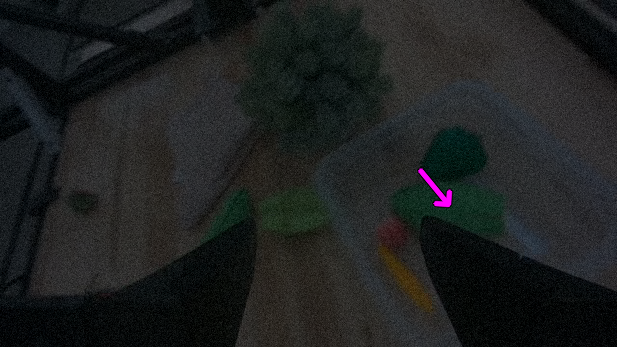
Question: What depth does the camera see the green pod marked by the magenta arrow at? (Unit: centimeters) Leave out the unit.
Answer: 24.9

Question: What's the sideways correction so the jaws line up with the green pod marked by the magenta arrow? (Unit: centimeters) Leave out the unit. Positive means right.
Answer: +10.0

